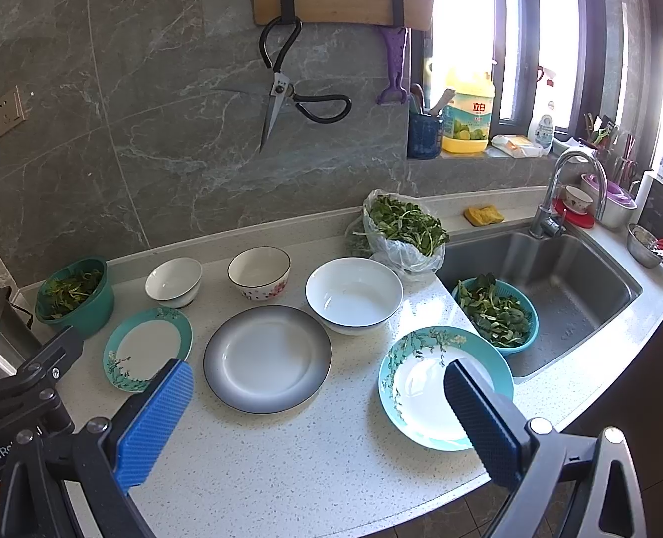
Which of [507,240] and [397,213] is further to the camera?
[507,240]

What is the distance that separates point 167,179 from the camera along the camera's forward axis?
511mm

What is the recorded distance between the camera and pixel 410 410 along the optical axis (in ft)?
1.223

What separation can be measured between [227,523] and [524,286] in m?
1.037

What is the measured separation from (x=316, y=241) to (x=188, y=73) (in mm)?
446

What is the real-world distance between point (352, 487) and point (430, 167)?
2.215 feet

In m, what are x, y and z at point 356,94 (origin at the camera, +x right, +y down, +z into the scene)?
(0.051, -0.341, 0.523)

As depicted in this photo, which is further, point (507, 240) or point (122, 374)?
point (507, 240)

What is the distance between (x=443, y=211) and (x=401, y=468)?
64.1 centimetres

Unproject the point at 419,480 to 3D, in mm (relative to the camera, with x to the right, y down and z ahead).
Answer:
(112, 260, 298)

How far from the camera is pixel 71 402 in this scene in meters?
0.349

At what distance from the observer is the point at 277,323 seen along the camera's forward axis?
49.6 cm

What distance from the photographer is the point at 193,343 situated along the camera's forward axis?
0.471 metres

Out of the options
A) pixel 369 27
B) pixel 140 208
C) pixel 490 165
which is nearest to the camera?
pixel 369 27

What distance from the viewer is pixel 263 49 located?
1.269ft

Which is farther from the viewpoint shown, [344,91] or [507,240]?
[507,240]

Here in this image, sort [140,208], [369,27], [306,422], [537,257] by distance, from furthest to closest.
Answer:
1. [537,257]
2. [140,208]
3. [369,27]
4. [306,422]

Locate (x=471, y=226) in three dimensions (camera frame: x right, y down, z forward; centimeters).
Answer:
(37.7, -11.3, 75.2)

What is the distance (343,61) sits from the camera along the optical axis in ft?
1.559

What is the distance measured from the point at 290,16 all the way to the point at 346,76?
0.169 m

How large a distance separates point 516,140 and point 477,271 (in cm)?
44.9

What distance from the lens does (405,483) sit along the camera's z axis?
0.298m

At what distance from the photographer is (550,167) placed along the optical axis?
82.4cm
